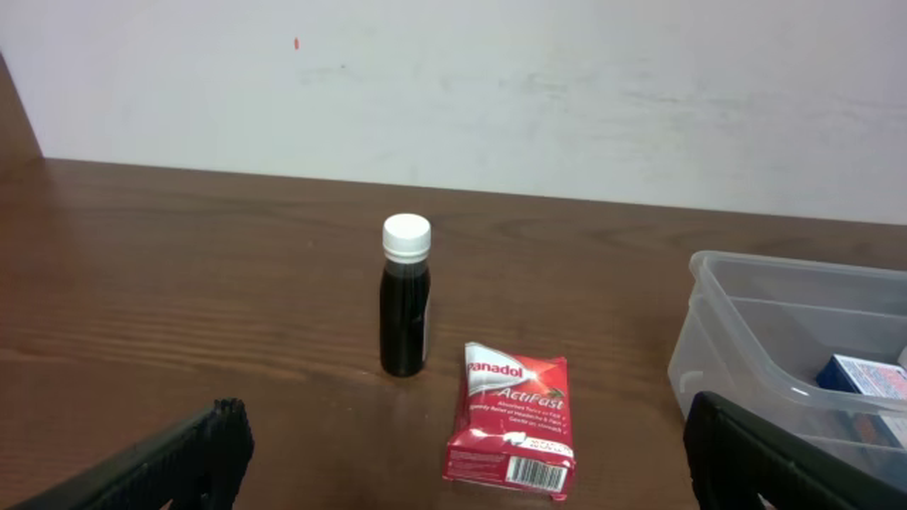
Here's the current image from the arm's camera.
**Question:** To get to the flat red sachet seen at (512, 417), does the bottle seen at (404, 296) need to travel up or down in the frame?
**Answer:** down

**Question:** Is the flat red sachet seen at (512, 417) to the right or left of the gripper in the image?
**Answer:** right

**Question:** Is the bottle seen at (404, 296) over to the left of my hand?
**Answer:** yes

